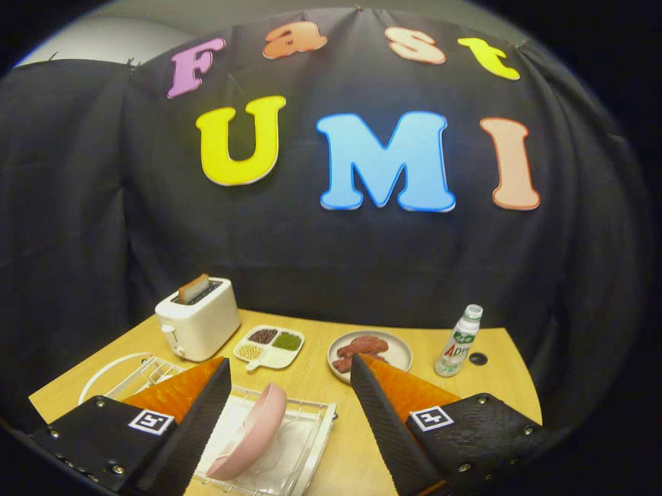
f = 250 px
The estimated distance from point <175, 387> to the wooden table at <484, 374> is 587 millimetres.
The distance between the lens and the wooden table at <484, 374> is 406 millimetres.
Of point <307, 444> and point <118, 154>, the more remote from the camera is point <118, 154>.
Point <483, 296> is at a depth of 625 millimetres.
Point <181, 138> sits 646 millimetres from the camera.
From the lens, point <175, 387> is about 83 millimetres away.
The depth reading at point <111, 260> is 703 millimetres.
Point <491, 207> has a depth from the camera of 568 millimetres.
